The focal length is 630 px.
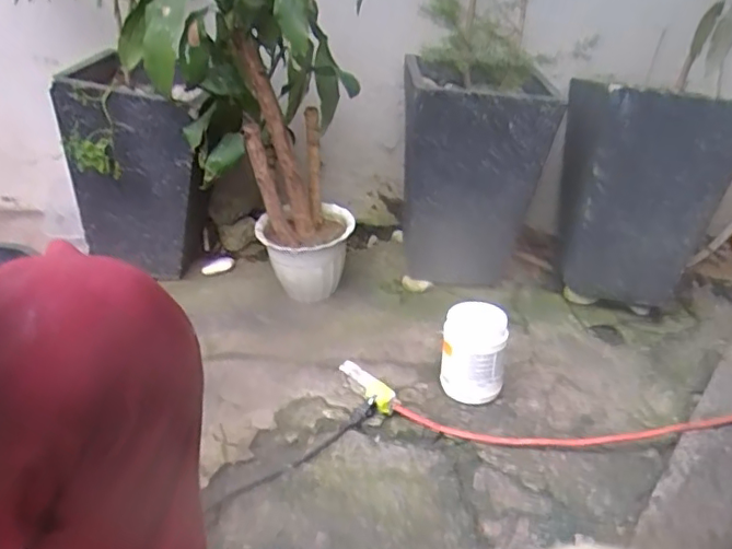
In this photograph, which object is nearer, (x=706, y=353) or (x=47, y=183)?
(x=706, y=353)

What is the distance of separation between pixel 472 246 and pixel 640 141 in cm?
35.7

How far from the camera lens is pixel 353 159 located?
1.443 m

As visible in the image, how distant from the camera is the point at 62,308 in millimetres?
294

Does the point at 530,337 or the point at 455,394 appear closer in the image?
the point at 455,394

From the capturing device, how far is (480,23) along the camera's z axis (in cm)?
114.6

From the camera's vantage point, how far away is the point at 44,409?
0.910 feet

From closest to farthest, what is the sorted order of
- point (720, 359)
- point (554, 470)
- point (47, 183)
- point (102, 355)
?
point (102, 355)
point (554, 470)
point (720, 359)
point (47, 183)

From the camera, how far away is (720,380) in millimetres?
1035

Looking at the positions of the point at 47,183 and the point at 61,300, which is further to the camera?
the point at 47,183

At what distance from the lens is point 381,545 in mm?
746

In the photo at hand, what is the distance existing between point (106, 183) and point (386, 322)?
0.583 meters

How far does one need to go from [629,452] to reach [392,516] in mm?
376

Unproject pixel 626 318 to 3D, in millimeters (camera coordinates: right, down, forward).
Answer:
(519, 88, 1250)

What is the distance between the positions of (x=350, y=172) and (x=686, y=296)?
78.1cm

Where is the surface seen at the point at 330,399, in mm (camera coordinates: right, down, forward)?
(-56, 201, 1008)

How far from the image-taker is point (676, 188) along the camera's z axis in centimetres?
112.9

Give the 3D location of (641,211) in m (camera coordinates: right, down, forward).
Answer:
(0.493, -0.113, 1.122)

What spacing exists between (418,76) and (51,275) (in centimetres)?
104.0

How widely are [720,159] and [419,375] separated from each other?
658 mm

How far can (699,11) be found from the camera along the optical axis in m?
1.210

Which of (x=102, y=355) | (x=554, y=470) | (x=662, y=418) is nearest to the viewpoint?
(x=102, y=355)

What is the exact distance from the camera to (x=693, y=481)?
2.660 ft
